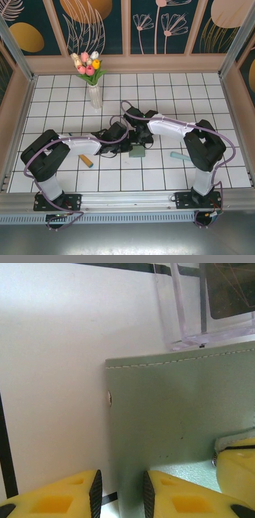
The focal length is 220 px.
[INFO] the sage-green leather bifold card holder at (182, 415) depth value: 9 cm
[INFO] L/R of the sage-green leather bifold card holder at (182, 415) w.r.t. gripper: right
